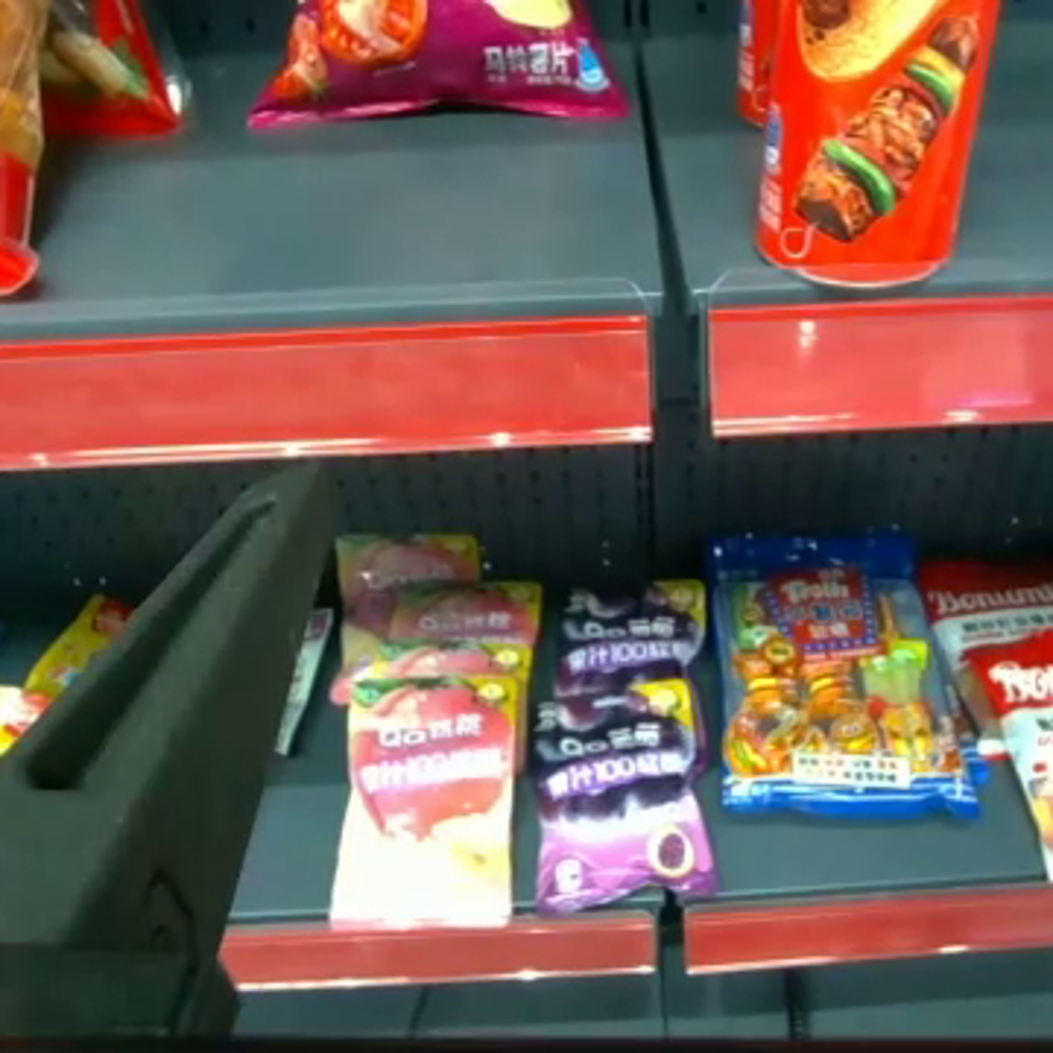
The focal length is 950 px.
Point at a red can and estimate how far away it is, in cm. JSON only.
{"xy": [881, 59], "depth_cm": 25.7}
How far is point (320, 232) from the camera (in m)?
0.338
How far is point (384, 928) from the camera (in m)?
0.573
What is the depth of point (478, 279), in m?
0.301
